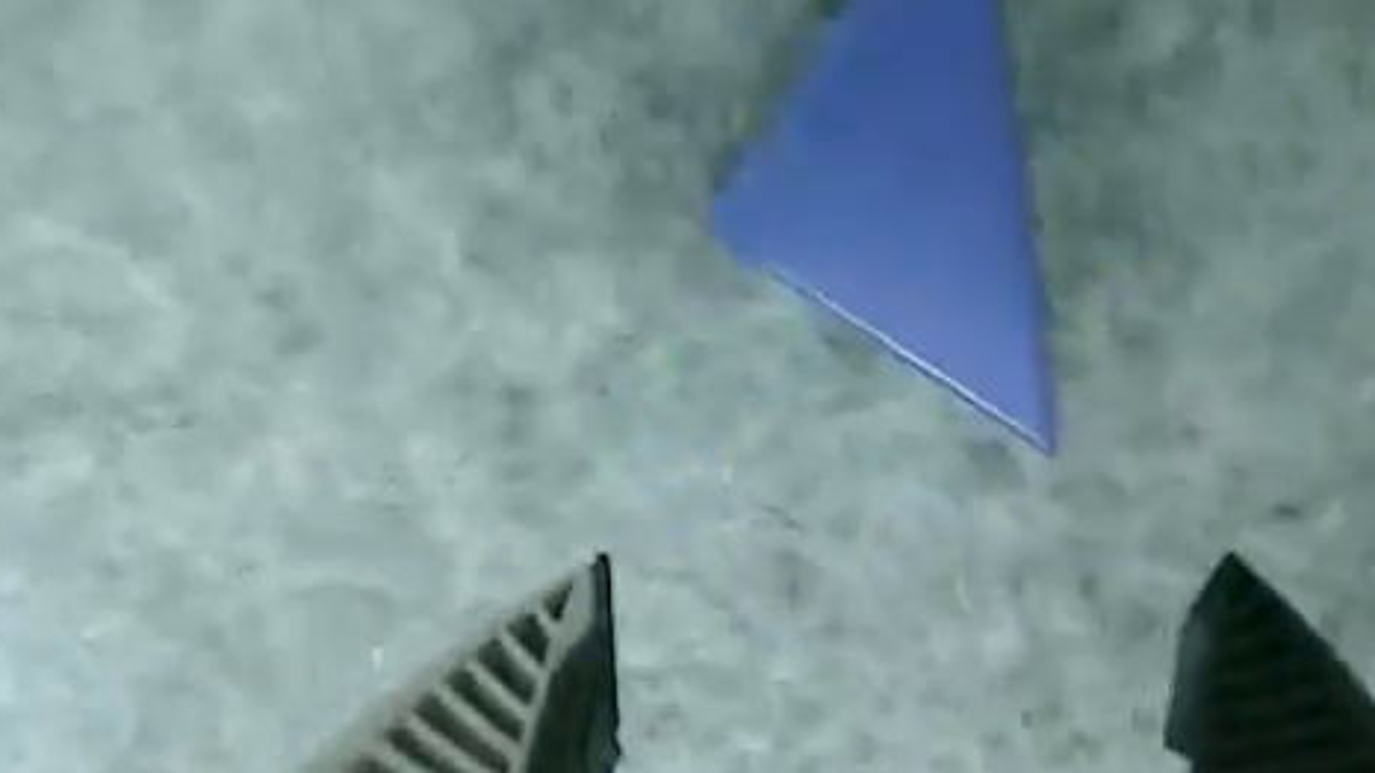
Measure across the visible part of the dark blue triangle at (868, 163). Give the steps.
True size ≈ 3.5 cm
Opposite edges: (724, 182), (1020, 144)
Size in pixels = sqrt((1020 - 724)^2 + (182 - 144)^2) = 298 px
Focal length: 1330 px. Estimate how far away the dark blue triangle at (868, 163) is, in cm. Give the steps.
Distance from the camera = focal length * true size / size in pixels = 1330 * 3.5 / 298 = 15.6 cm
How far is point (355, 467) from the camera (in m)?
0.17
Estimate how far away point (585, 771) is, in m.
0.11
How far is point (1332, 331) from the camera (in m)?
0.17
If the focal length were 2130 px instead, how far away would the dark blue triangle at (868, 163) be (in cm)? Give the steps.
Distance from the camera = focal length * true size / size in pixels = 2130 * 3.5 / 298 = 25.0 cm
